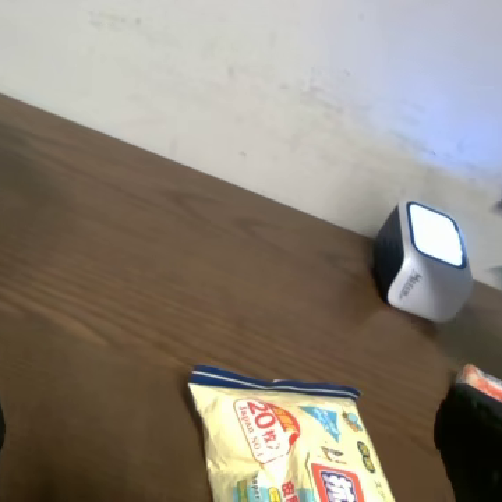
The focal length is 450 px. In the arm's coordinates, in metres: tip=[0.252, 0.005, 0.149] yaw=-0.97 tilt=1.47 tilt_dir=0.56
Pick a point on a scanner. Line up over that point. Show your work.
Scanner: pixel (423, 261)
Spot straight below the gripper: below the image
Offset right in the image ≈ 0.277 m
Offset up in the image ≈ 0.339 m
Image right, in the arm's axes = (cos(yaw), sin(yaw)) = (cos(-0.97), sin(-0.97)) = (0.565, -0.825)
Image up, in the arm's axes = (-sin(yaw), cos(yaw)) = (0.825, 0.565)
Move = offset right · image right + offset up · image up = 0.277 · (0.565, -0.825) + 0.339 · (0.825, 0.565) = (0.436, -0.037) m
Target = tip + move = (0.252, 0.005) + (0.436, -0.037) = (0.688, -0.032) m
Length of the move = √(0.436² + (-0.037)²) = 0.438 m
Lined up before moving (within 0.02 m)? 0.438 ≥ 0.02, so no
